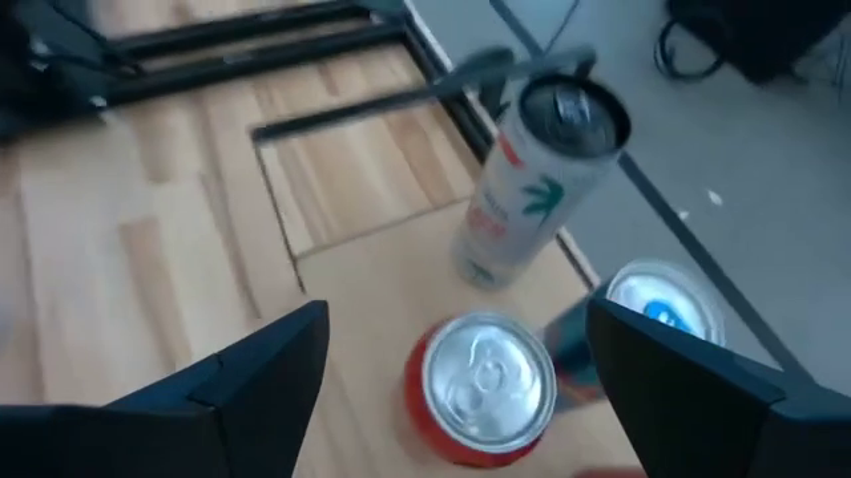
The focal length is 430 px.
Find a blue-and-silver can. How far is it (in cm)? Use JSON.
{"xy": [652, 286], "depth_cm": 18.9}
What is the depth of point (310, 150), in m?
0.416
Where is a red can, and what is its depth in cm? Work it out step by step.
Position in the image: (480, 376)
Edge pixels: (404, 389), (555, 389)
Apparent size = 555 - 404 = 151 px
Physical size ≈ 6.1 cm
Distance = focal length · physical size / apparent size = 430 · 6.1 / 151 = 17.4 cm
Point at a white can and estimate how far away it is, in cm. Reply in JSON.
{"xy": [553, 154], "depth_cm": 18.8}
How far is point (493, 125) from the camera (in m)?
0.451
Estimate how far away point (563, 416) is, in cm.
28.7
